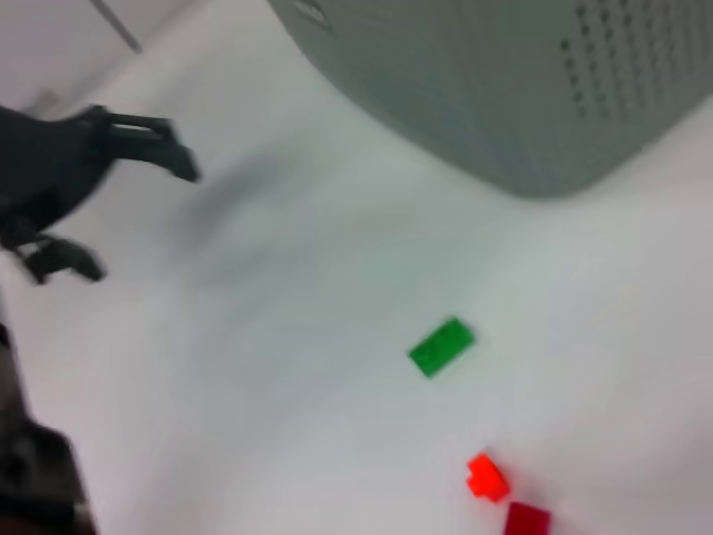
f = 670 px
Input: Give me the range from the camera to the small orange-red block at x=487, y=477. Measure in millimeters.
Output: 301 mm
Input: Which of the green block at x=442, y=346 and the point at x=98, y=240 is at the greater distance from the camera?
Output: the point at x=98, y=240
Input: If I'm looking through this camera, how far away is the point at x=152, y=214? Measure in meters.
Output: 0.558 m
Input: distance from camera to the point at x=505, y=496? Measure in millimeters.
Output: 304 mm
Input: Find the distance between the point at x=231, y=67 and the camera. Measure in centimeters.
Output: 63.3 cm
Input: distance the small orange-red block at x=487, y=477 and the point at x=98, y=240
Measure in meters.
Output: 0.407 m
